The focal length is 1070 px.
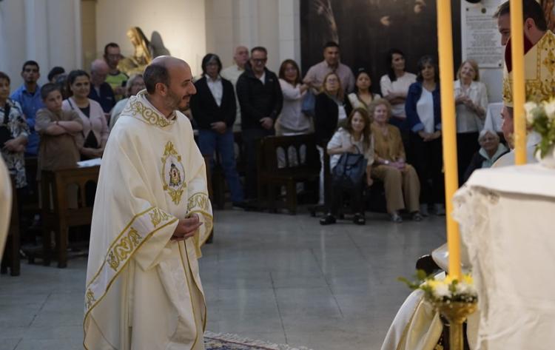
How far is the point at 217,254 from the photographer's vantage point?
32.3 feet

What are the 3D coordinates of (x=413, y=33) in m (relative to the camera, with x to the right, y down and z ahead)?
(1.97, -2.05, 15.46)

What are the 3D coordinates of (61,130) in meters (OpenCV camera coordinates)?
(-2.00, -0.41, 9.89)

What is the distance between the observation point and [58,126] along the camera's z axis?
9.89 meters

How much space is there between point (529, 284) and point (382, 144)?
9.66m

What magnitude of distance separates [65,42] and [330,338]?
850 centimetres

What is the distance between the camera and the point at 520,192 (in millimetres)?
2189

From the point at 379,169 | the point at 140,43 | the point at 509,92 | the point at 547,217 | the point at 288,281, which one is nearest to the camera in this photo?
the point at 547,217

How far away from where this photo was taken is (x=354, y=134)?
11602mm

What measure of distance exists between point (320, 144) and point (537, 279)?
1024 centimetres

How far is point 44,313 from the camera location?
753cm

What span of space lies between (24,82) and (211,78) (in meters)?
2.25

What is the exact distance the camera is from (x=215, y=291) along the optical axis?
26.7 feet

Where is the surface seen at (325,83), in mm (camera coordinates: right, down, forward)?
(570, -1070, 12531)

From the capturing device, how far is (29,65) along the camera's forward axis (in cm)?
1191

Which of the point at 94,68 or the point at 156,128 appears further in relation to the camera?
the point at 94,68

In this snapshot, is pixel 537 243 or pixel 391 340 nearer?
pixel 537 243

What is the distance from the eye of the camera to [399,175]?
11.8m

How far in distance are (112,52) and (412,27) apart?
4.37 metres

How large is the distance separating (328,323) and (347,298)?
824 mm

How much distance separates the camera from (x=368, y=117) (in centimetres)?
1159

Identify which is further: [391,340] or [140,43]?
[140,43]

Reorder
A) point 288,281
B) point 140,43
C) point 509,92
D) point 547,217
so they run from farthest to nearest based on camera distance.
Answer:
point 140,43
point 288,281
point 509,92
point 547,217
